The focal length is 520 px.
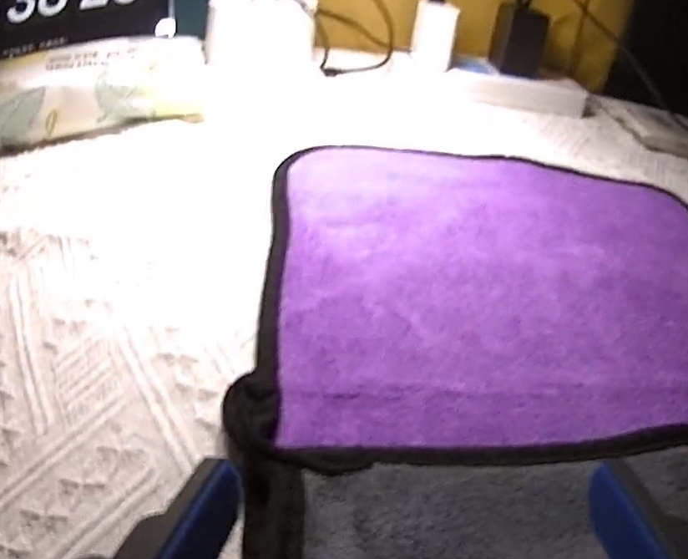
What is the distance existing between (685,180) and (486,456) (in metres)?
0.366

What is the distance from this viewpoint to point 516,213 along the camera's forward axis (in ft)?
0.916

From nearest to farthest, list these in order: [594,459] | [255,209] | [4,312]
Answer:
1. [594,459]
2. [4,312]
3. [255,209]

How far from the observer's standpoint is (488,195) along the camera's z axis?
0.954 feet

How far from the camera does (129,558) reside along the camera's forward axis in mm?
72

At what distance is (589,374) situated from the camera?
0.619 ft

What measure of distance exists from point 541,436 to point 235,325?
12.3 centimetres

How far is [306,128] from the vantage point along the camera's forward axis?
0.344m

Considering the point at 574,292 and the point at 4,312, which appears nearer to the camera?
the point at 4,312

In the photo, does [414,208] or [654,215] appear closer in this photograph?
[414,208]

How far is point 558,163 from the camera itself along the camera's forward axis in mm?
354

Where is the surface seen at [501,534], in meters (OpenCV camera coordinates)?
(0.043, 0.072, 0.126)

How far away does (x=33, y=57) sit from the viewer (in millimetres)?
330

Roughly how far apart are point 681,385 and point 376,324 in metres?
0.138

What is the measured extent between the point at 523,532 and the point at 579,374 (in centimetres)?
8.3

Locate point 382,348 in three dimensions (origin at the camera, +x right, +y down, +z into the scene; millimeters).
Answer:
(15, 26, 193)

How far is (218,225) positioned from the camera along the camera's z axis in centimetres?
24.9

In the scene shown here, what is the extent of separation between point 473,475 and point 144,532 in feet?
0.335

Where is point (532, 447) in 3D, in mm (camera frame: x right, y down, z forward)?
(63, 56, 158)

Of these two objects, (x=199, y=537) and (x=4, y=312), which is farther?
(x=4, y=312)

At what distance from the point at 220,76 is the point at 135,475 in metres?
0.339

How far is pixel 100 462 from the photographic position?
148 mm

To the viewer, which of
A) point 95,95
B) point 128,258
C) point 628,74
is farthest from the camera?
point 628,74
